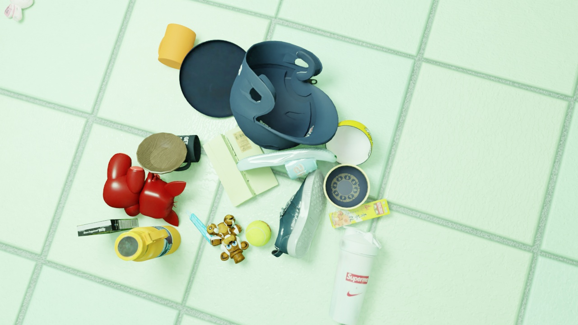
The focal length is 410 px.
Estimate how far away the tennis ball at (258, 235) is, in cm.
103.2
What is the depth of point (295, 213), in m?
0.983
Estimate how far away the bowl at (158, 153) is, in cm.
100.0
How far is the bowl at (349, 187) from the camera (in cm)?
103.4
